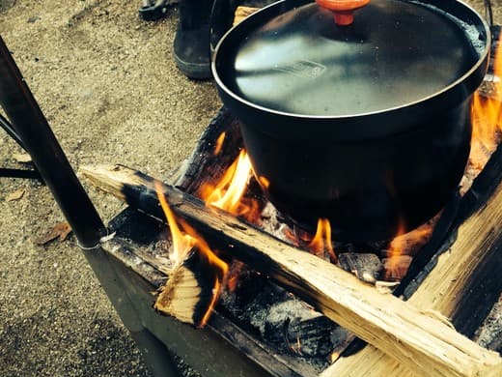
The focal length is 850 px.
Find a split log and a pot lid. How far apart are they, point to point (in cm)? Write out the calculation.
Split log: pixel (335, 296), depth: about 67.6 cm
Pot lid: pixel (346, 53), depth: about 74.1 cm
Difference in the image plane: about 19.7 cm
Depth difference = 74.1 - 67.6 = 6.5 cm
Distance = sqrt(difference in the image plane^2 + depth difference^2) = sqrt(19.7^2 + 6.5^2) = 20.7 cm
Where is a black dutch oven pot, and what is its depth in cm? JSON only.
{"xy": [354, 94], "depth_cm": 71.0}
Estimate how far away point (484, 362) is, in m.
0.603
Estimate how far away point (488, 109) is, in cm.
96.2
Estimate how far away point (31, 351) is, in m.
1.064
